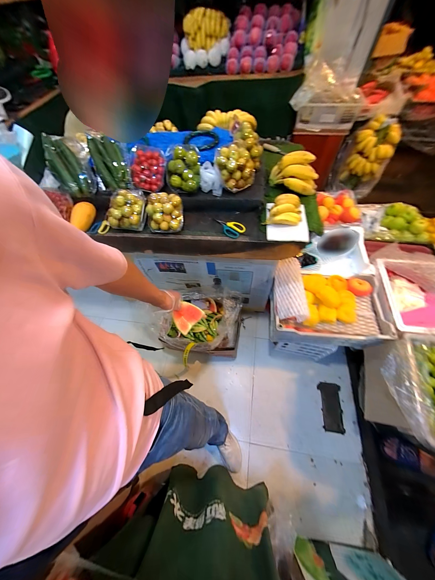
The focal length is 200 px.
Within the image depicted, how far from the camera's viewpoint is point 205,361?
136.8cm

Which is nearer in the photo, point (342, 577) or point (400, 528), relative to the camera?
point (342, 577)

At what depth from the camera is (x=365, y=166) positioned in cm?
173.6

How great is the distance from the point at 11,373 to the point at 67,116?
5.854 ft

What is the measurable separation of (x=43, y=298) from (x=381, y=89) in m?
2.87

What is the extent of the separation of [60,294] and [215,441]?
108.2 centimetres

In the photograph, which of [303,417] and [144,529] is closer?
[144,529]

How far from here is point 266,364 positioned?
4.355 feet

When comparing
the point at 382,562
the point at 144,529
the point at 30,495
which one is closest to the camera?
the point at 30,495

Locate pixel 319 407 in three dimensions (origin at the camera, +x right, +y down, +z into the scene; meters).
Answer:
(0.614, 0.708, 1.194)

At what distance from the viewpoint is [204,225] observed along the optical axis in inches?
31.60

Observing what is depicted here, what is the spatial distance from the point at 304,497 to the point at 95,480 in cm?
119.5

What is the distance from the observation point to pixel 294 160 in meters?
0.78

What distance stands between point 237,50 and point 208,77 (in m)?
0.32

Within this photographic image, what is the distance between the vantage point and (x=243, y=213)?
80.1 cm

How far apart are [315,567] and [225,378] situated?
792mm

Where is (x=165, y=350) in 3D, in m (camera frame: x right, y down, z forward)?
(-0.373, 0.431, 1.417)

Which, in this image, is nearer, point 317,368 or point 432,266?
point 432,266

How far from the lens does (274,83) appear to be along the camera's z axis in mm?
1588

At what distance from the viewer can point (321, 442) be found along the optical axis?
111.2 centimetres

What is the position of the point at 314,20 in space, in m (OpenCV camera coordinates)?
(0.548, -1.526, 1.087)

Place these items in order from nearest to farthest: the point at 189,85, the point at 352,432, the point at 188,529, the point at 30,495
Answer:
the point at 30,495
the point at 188,529
the point at 352,432
the point at 189,85

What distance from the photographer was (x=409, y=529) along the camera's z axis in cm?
89.9
